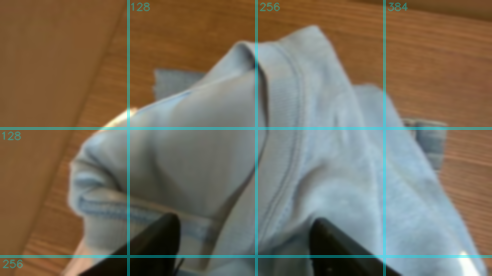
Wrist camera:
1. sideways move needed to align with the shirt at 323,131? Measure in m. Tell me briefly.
That's 0.03 metres to the right.
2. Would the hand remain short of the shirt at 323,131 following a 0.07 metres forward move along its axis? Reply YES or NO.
NO
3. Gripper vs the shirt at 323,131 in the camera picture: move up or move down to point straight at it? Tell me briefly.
I'd say up.
